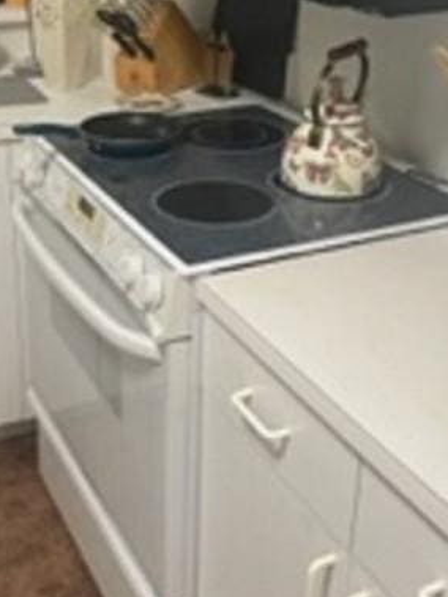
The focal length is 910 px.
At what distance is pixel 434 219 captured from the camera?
1.47 m

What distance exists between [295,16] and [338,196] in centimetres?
58

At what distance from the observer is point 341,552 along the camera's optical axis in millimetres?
1087

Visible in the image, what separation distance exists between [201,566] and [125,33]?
116 centimetres

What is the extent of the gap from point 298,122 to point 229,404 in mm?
813

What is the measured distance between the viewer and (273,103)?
202 centimetres

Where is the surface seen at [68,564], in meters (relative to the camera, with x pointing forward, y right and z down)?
(1.96, -0.33, 0.55)

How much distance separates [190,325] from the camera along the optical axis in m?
1.30

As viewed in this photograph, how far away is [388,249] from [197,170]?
0.40 meters

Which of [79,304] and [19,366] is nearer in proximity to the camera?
[79,304]

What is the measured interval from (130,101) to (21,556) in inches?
40.0

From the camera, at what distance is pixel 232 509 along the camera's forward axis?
1329mm

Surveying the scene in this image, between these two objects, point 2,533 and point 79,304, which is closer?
point 79,304

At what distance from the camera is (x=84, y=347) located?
1.64 meters

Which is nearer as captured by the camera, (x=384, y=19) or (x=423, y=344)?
(x=423, y=344)

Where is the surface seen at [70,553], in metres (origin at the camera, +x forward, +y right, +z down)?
(1.99, -0.33, 0.54)

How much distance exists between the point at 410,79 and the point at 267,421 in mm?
784

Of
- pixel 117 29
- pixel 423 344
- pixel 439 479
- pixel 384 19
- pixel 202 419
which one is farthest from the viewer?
pixel 117 29

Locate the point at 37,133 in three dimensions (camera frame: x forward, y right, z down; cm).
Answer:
(171, -36, -32)

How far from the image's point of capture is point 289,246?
4.43 ft

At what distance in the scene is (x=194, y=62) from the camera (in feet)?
6.85

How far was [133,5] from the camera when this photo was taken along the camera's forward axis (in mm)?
2050

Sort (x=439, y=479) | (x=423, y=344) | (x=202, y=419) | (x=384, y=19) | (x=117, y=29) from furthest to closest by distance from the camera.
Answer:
1. (x=117, y=29)
2. (x=384, y=19)
3. (x=202, y=419)
4. (x=423, y=344)
5. (x=439, y=479)
